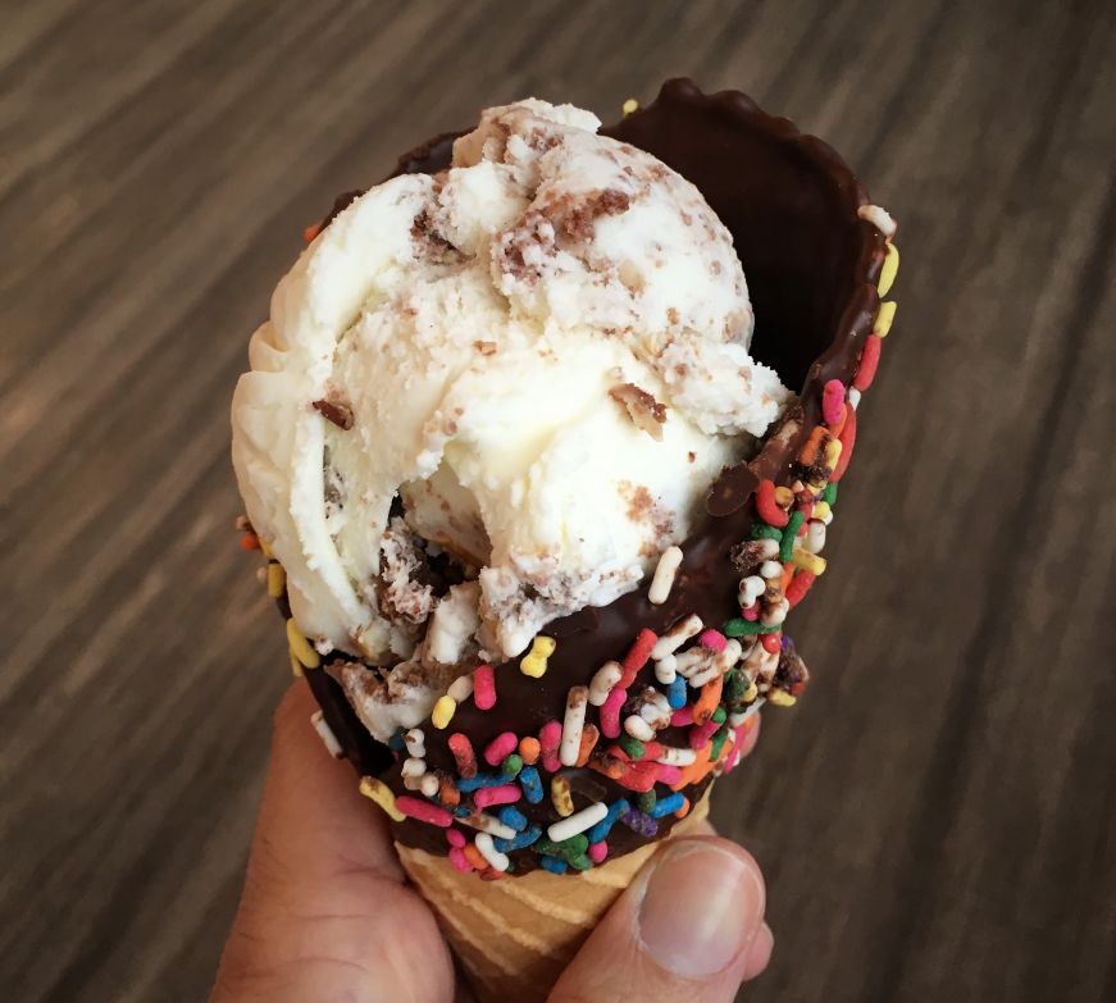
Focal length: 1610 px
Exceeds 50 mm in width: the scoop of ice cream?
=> Yes.
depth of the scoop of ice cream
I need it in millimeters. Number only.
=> 160
